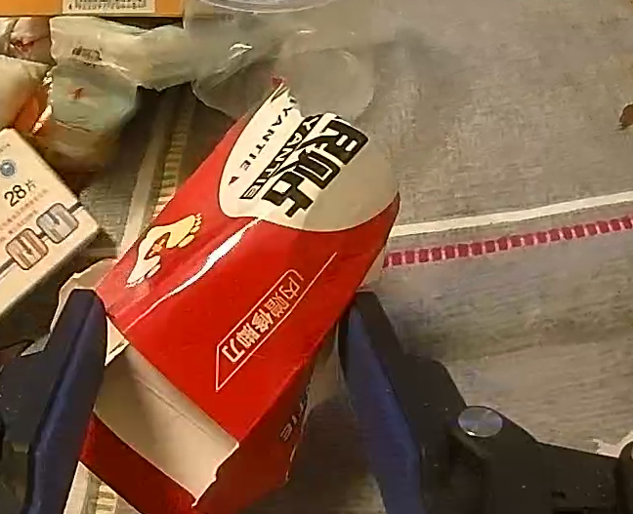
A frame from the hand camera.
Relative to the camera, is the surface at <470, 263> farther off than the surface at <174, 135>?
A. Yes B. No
B
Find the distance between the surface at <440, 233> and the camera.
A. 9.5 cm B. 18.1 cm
B
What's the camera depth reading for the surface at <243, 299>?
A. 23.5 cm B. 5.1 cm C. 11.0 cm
C
